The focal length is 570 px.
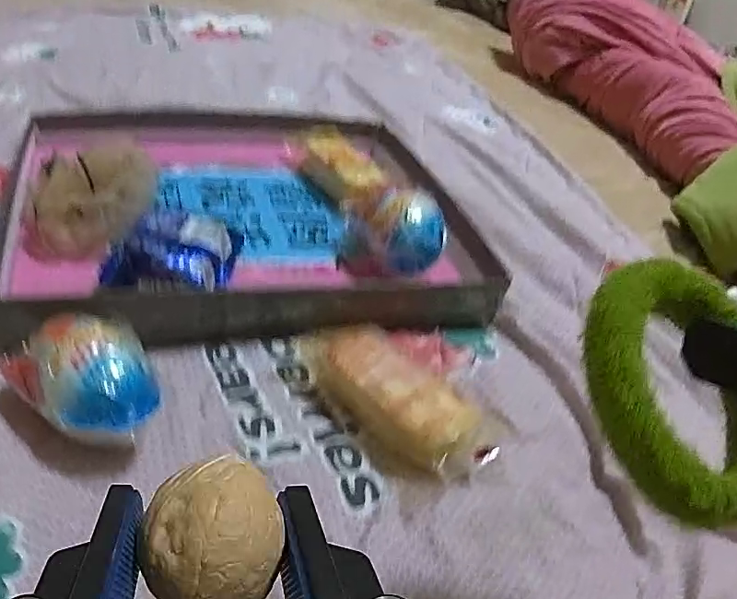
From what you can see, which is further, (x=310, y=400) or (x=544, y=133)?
(x=544, y=133)

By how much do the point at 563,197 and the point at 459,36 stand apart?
2.654ft

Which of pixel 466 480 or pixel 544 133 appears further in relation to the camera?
pixel 544 133

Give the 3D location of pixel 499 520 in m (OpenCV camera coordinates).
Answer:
(0.063, 0.095, 0.239)

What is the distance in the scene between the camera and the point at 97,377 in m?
0.20

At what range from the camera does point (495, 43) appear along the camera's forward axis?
1.29 meters

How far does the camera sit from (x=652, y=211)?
2.194 feet

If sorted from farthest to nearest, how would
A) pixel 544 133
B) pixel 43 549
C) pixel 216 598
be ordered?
pixel 544 133 > pixel 43 549 > pixel 216 598

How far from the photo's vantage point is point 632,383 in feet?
0.44

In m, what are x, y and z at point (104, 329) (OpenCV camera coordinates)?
(-0.109, 0.012, 0.217)

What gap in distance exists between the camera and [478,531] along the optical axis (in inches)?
9.15

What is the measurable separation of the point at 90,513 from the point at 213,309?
124 millimetres

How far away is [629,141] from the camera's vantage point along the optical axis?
0.90 meters

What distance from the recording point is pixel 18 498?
183mm

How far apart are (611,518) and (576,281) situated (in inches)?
8.45

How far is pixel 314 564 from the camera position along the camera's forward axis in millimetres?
90

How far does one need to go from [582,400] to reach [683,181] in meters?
0.60
